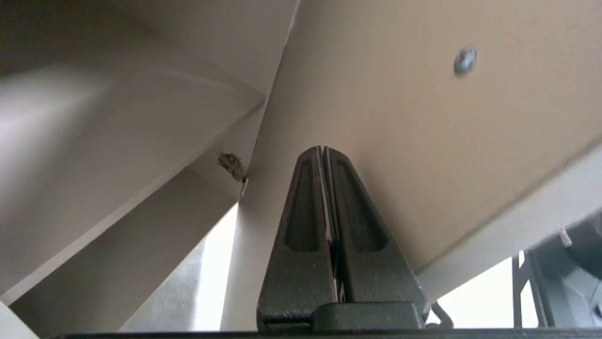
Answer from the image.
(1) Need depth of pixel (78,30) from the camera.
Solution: 44.0 cm
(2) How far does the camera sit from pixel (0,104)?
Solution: 32.3 cm
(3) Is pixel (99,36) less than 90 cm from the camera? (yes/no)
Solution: yes
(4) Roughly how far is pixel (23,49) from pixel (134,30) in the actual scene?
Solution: 15.2 cm
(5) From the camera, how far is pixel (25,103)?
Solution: 33.6 cm
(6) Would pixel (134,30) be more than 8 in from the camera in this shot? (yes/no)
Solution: yes
